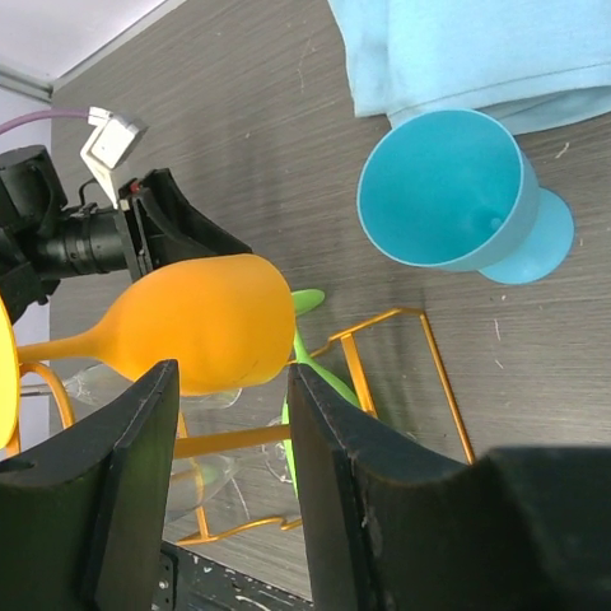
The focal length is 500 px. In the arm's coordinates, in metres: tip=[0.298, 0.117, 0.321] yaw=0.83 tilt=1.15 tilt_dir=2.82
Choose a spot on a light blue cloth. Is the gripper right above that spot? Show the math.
Light blue cloth: pixel (541, 64)
Where the gripper would land: (514, 367)
Offset right in the picture: about 0.043 m
Offset up in the picture: about 0.199 m
Picture right, in the arm's axes = (cos(yaw), sin(yaw)) = (cos(0.83), sin(0.83)) = (0.675, 0.738)
Picture up, in the arm's axes = (-sin(yaw), cos(yaw)) = (-0.738, 0.675)
Move = offset right * picture right + offset up * picture up = 0.043 * (0.675, 0.738) + 0.199 * (-0.738, 0.675) = (-0.118, 0.166) m
New position = tip + move = (0.298, 0.117) + (-0.118, 0.166) = (0.180, 0.283) m
Length of the move = sqrt((-0.118)^2 + 0.166^2) = 0.204 m
Lined up (within 0.02 m)? 0.204 >= 0.02, so no
